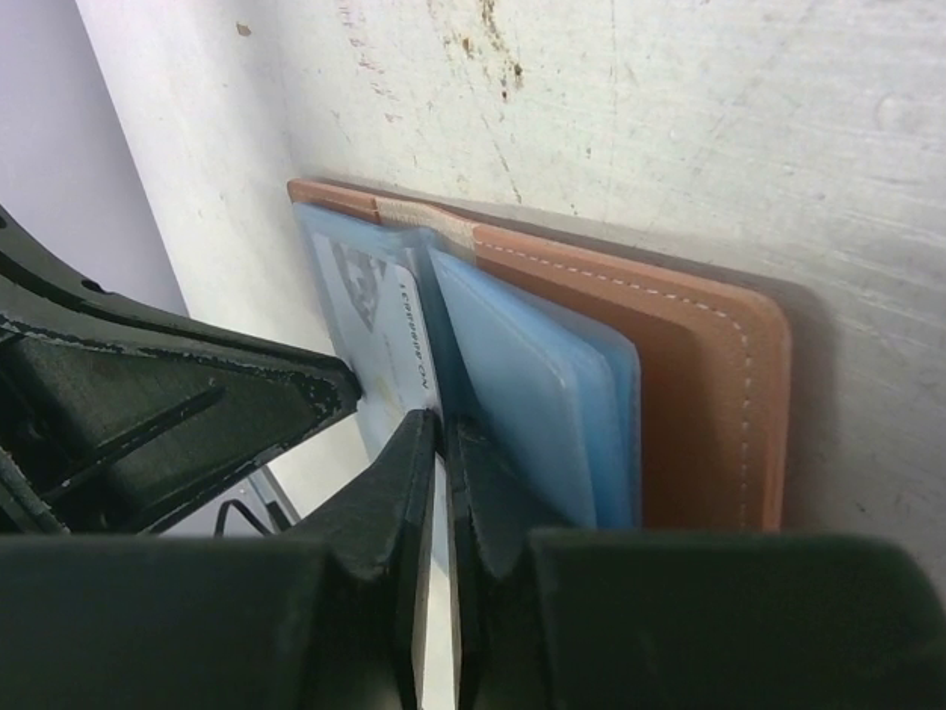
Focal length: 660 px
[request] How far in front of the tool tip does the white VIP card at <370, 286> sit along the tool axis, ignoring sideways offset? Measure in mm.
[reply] 29 mm more.
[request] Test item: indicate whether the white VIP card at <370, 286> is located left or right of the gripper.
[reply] Left.
